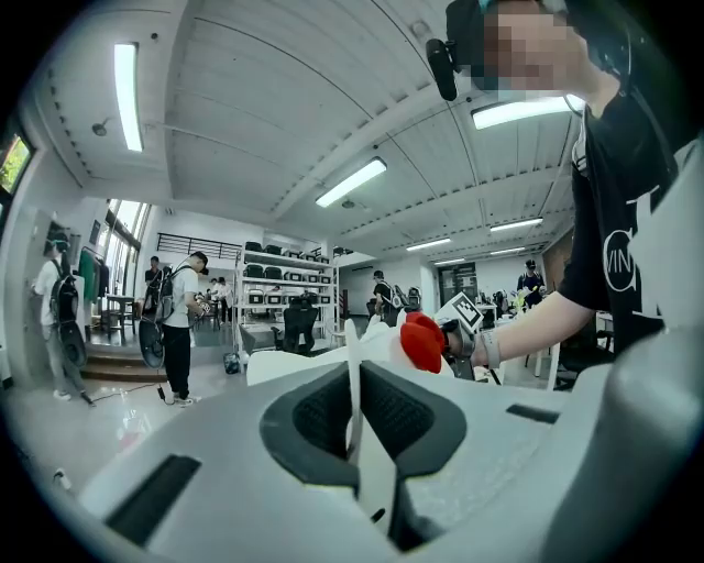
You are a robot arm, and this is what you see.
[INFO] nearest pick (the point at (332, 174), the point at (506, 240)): the point at (332, 174)
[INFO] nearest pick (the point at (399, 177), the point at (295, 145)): the point at (295, 145)
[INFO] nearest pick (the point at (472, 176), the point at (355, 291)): the point at (472, 176)
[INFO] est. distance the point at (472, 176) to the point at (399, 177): 1.16 meters
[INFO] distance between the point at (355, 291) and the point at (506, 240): 5.05 meters
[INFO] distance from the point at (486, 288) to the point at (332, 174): 5.45 meters
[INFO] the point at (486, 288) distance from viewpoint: 4.51 meters
